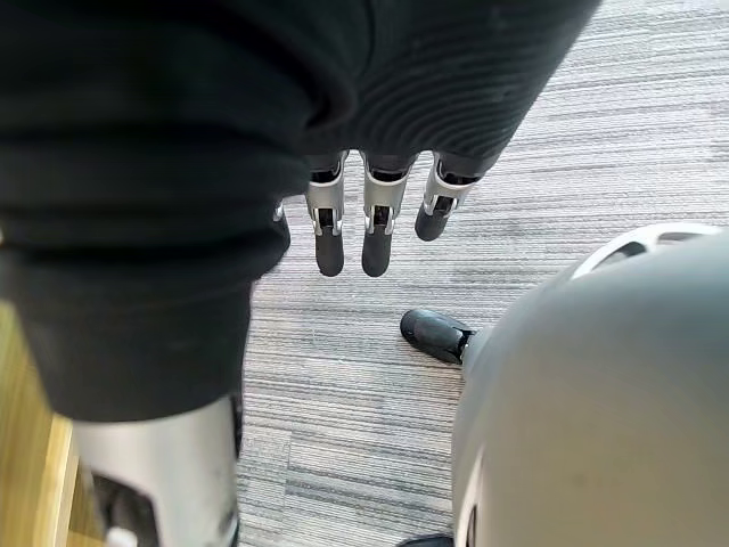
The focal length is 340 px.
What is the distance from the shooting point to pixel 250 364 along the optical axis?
628mm

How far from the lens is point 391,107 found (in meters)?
0.06

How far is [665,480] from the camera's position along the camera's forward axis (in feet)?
0.21

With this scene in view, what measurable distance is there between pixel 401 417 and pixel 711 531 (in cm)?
50.0

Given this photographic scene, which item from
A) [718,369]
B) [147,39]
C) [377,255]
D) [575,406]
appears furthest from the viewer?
[377,255]

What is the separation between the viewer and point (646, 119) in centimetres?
49.4

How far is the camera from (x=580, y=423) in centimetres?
9.0

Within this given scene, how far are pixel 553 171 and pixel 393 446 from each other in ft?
1.59

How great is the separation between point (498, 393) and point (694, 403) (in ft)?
0.20

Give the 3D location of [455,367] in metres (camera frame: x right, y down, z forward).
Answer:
(0.152, 0.123, 0.521)

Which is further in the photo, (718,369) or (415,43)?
(718,369)

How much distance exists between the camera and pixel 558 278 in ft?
0.49

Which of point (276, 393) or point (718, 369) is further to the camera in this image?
point (276, 393)

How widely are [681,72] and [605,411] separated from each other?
67.7cm

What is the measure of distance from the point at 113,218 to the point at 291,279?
1.957ft

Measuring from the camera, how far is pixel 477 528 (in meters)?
0.12

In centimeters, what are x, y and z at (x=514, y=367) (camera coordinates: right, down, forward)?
(5.6, 2.9, 12.1)

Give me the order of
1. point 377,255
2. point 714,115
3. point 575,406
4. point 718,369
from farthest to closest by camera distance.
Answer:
1. point 714,115
2. point 377,255
3. point 575,406
4. point 718,369

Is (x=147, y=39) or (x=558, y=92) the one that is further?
(x=558, y=92)

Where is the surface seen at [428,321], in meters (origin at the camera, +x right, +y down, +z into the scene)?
(0.113, 0.054, 0.522)

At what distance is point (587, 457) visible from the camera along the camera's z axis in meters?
0.08

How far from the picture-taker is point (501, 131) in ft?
0.24

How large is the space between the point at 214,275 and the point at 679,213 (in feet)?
2.06
